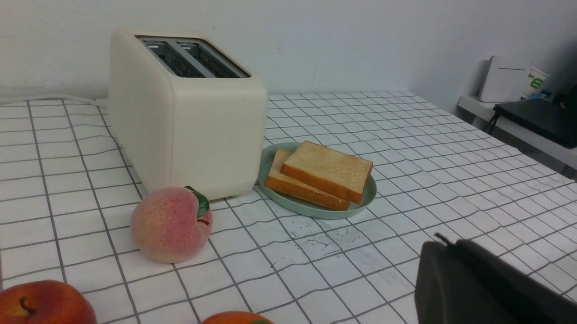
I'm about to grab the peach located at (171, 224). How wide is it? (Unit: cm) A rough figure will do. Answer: about 8 cm
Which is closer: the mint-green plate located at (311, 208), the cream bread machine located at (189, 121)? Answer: the cream bread machine
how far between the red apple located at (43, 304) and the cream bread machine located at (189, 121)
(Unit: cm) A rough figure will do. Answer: about 21 cm
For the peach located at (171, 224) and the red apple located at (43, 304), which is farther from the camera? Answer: the peach
